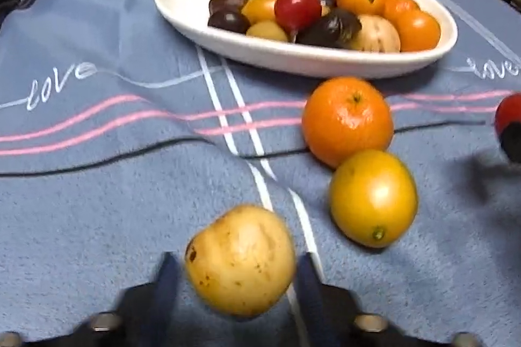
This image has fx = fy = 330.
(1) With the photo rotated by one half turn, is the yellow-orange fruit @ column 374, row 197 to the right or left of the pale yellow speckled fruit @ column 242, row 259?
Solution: left
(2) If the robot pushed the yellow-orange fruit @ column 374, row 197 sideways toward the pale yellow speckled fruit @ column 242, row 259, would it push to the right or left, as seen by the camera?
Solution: left
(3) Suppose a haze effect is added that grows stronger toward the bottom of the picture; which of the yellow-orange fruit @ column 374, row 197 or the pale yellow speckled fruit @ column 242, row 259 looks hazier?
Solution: the pale yellow speckled fruit
